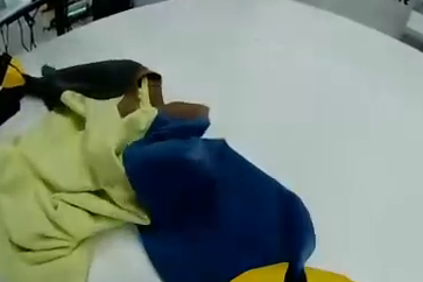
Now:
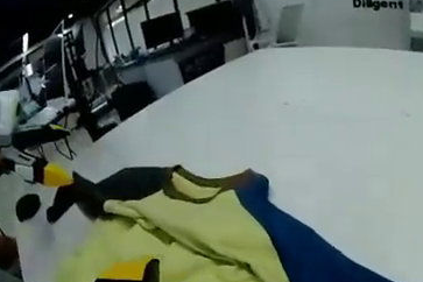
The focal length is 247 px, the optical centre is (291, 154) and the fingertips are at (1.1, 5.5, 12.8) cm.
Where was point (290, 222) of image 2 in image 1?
[235, 158]
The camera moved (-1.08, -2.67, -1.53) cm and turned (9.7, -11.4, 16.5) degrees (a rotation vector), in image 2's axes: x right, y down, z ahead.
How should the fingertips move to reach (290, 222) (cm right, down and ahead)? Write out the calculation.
Match in image 1: (235, 158)
Lens distortion: too large to triangulate
Depth ≈ 23.6 cm
Right of the camera ≈ 0.0 cm
Down from the camera ≈ 6.8 cm
Offset = (right, down, depth) − fingertips = (0.0, 6.8, 23.6) − (1.1, 5.5, 12.8) = (-1.1, 1.3, 10.8) cm
If I closed now, would that point be between the fingertips? no
